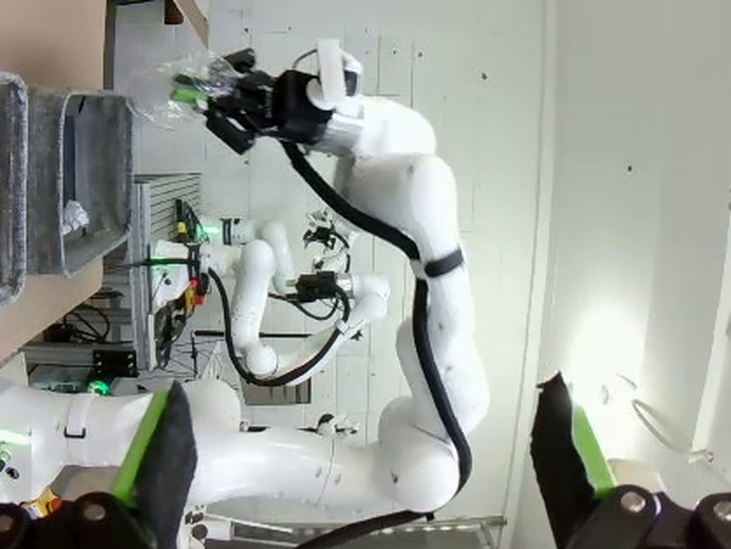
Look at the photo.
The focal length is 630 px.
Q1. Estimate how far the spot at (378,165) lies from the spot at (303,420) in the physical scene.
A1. Around 3.09 m

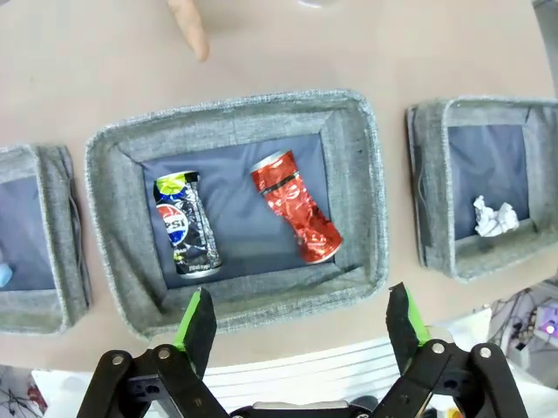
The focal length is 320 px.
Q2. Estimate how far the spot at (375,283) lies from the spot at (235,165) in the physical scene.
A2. Around 0.21 m

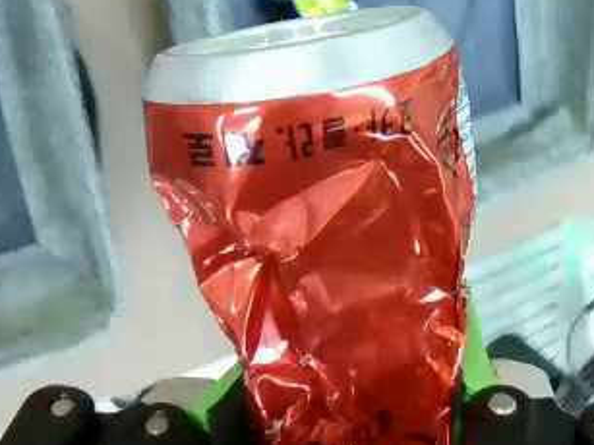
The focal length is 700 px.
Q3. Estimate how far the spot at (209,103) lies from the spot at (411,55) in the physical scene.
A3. Around 0.03 m

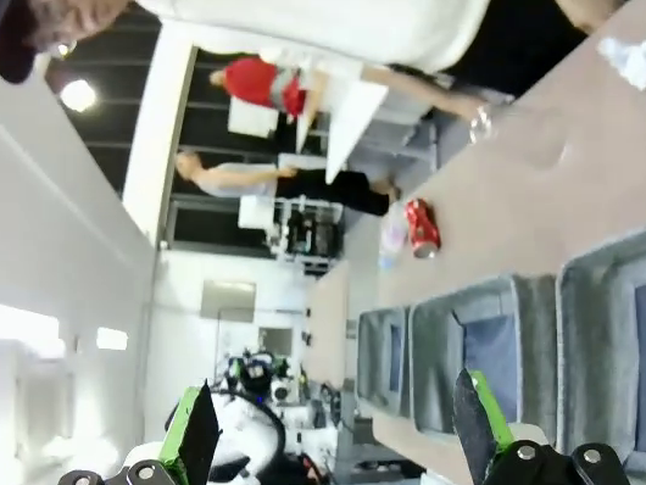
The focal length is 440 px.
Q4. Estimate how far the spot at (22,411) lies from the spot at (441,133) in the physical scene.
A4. Around 3.28 m

